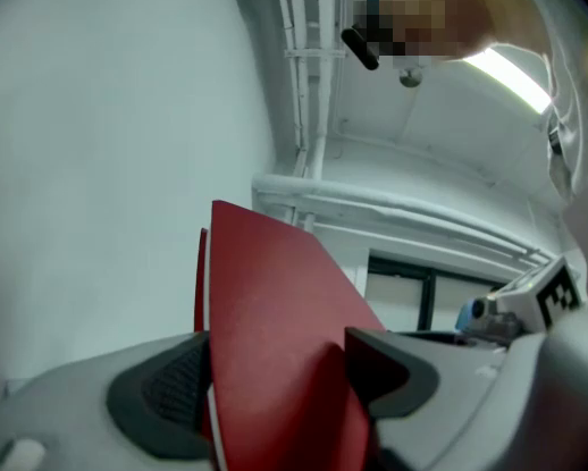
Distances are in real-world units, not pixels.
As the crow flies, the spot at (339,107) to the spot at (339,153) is 0.56 meters.
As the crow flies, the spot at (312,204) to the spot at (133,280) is 1.36 meters.
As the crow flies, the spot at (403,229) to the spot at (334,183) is 0.96 meters.
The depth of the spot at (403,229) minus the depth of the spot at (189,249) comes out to 0.91 meters.
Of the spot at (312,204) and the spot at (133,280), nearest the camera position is the spot at (133,280).
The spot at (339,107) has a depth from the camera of 1.74 meters.
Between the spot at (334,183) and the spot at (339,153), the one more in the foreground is the spot at (334,183).
